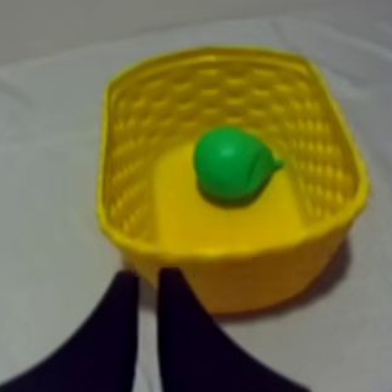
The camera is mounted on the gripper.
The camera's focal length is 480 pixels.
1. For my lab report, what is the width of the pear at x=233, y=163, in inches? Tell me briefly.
The estimated width of the pear at x=233, y=163 is 3 inches.
